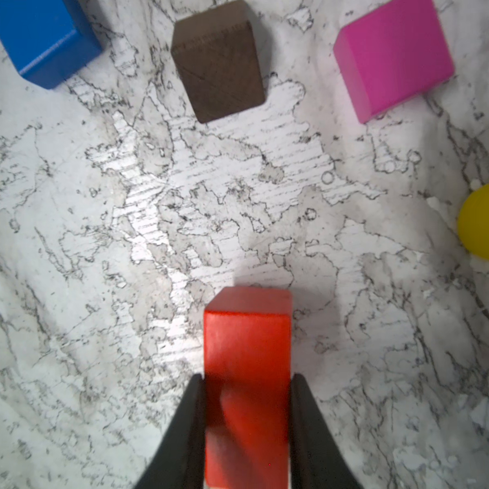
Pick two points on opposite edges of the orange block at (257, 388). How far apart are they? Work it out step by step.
Actual size ~ 2.7 cm
Opposite edges: (205, 387), (288, 389)
Size in pixels = sqrt((288 - 205)**2 + (389 - 387)**2) = 83 px
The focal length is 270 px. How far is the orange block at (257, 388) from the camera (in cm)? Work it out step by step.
Depth = focal length * actual size / size in pixels = 270 * 2.7 / 83 = 8.8 cm
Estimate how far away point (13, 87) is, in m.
0.12
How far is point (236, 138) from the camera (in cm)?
11.6
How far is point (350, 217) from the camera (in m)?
0.12
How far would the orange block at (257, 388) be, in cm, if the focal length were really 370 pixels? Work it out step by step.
Depth = focal length * actual size / size in pixels = 370 * 2.7 / 83 = 12.0 cm
